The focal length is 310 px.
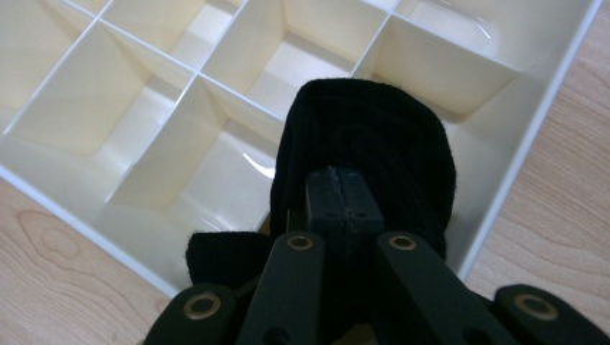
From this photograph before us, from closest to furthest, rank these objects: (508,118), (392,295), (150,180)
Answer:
(392,295)
(508,118)
(150,180)

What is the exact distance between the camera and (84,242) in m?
0.169

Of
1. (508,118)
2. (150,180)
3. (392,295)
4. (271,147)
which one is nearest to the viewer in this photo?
(392,295)

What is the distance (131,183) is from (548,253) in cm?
19.5

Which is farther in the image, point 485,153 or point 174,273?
point 485,153

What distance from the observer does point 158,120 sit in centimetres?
17.8

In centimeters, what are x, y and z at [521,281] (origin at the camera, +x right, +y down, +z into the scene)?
(10.6, 5.2, 15.0)

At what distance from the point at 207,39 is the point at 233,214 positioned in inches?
4.23

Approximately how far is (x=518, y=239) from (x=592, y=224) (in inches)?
1.43

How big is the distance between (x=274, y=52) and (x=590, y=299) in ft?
0.668

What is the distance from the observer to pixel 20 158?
0.116 metres

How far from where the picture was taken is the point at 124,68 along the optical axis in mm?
164

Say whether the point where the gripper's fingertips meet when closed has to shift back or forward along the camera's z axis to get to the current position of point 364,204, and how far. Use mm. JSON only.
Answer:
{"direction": "back", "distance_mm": 30}

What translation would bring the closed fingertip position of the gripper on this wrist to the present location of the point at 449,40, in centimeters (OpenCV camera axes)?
(5.0, -6.2, 1.4)

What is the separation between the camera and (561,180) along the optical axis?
15.8 cm

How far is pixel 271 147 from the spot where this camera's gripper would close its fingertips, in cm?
6.7

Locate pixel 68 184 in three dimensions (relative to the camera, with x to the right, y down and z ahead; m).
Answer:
(-0.089, 0.004, 0.117)

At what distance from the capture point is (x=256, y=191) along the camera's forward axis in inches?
6.51

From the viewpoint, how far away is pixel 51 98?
0.453 feet

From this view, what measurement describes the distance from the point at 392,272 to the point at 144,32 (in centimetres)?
17.3

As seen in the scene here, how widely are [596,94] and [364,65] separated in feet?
0.435

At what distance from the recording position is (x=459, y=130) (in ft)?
0.535

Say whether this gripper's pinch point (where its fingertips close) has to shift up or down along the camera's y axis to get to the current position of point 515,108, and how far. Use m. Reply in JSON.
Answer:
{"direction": "up", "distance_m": 0.030}

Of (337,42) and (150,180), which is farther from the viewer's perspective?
(337,42)

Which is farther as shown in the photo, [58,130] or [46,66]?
[46,66]

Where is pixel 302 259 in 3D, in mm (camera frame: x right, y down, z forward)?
(0, 18, 66)

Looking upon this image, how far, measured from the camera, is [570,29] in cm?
9.7
